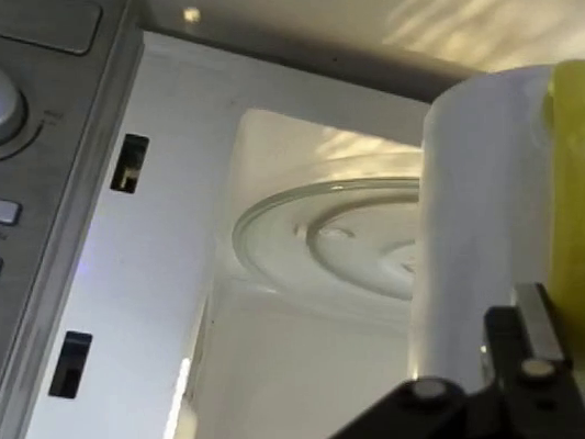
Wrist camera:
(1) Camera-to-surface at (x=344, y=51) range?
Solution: It's about 379 mm away.
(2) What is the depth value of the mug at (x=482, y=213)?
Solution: Estimated at 178 mm.
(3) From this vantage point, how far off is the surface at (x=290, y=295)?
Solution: Estimated at 588 mm.
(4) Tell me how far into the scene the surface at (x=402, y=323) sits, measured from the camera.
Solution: Close to 603 mm.
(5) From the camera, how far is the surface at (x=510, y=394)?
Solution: Roughly 115 mm from the viewpoint.
